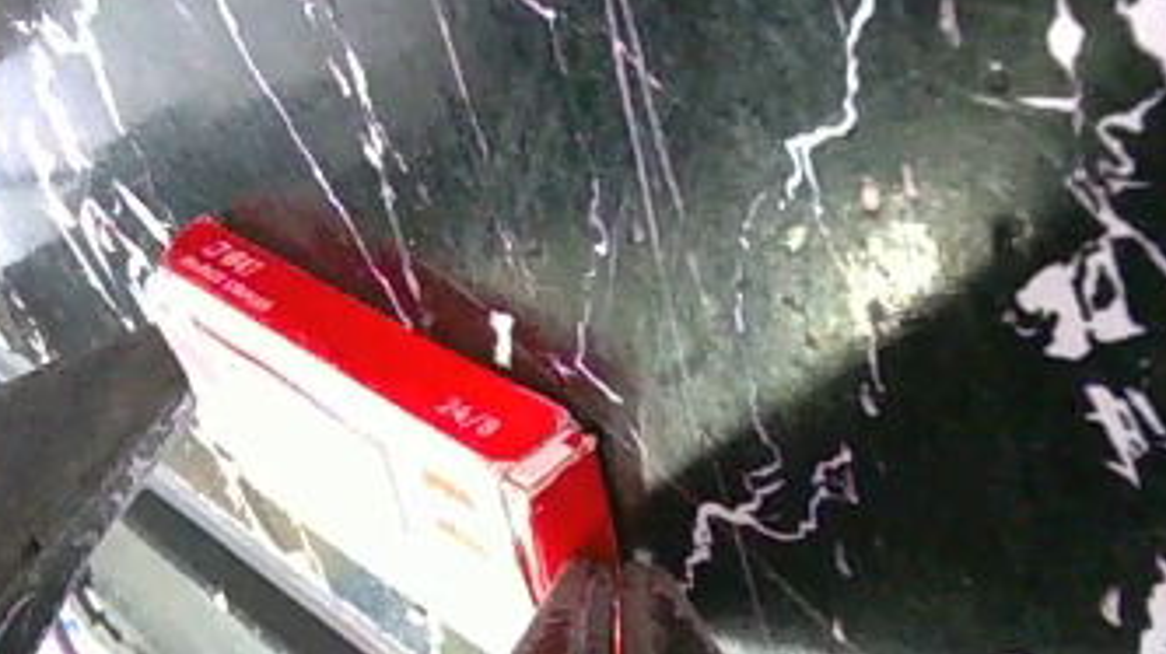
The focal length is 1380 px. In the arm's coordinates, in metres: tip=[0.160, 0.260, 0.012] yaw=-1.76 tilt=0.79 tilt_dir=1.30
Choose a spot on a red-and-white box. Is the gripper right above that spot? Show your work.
Red-and-white box: pixel (439, 473)
Going straight down, the gripper lands at: (620, 598)
Gap right in the image ≈ -0.019 m
Gap up in the image ≈ 0.011 m
Image right, in the arm's axes = (cos(yaw), sin(yaw)) = (cos(-1.76), sin(-1.76)) = (-0.188, -0.982)
Image up, in the arm's axes = (-sin(yaw), cos(yaw)) = (0.982, -0.188)
Move = gap right * image right + gap up * image up = -0.019 * (-0.188, -0.982) + 0.011 * (0.982, -0.188) = (0.014, 0.017) m
New position = tip + move = (0.160, 0.260) + (0.014, 0.017) = (0.174, 0.277) m
Distance to move = sqrt(0.014^2 + 0.017^2) = 0.022 m
Lined up (within 0.02 m)? 0.022 >= 0.02, so no
